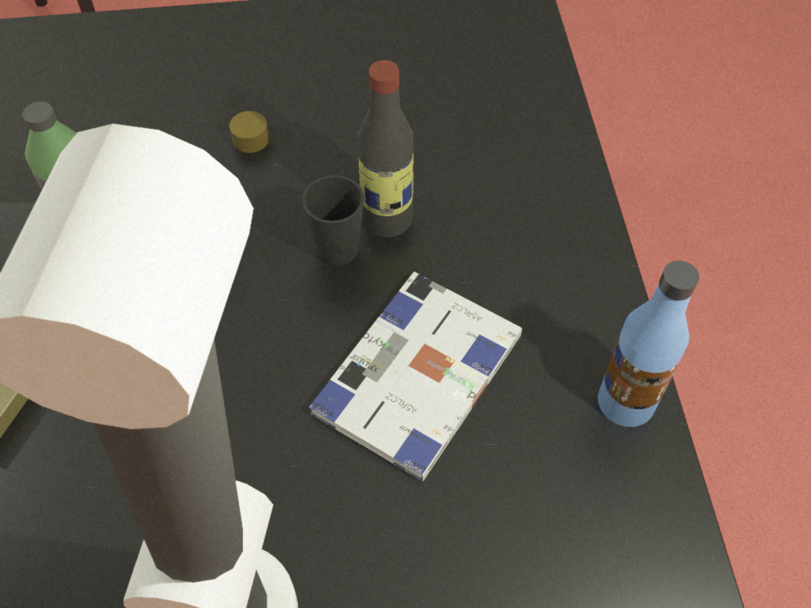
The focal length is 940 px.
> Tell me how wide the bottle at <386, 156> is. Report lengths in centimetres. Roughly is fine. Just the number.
6
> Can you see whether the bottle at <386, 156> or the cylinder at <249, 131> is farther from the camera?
cylinder
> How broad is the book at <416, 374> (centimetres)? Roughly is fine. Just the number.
14
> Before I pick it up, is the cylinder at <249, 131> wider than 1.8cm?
yes
